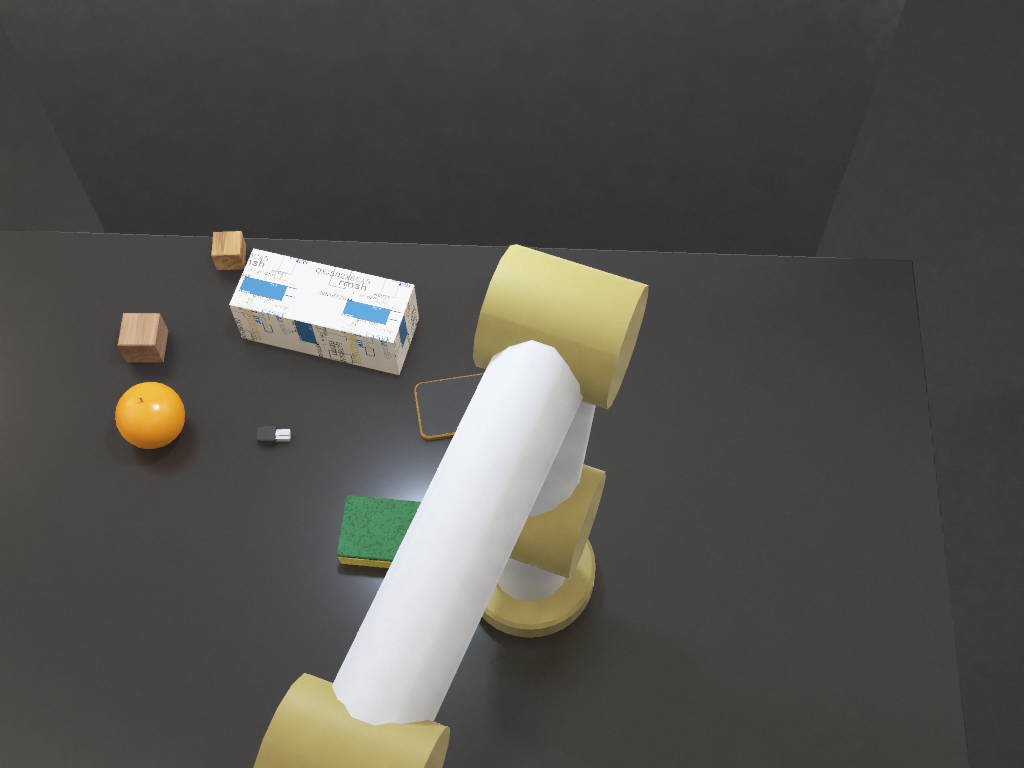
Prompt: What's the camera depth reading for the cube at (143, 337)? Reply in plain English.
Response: I'd say 1.46 meters.

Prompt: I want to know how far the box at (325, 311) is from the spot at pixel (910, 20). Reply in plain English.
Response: Around 2.01 meters, point to point.

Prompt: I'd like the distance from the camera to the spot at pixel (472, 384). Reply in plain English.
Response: About 1.47 meters.

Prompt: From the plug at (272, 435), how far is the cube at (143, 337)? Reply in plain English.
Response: Straight line: 0.18 meters.

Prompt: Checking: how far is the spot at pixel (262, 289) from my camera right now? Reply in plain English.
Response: Its depth is about 1.45 meters.

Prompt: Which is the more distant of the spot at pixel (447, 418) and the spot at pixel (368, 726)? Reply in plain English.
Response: The spot at pixel (447, 418), it's more distant.

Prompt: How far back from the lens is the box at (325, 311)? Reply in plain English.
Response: That's 1.44 meters.

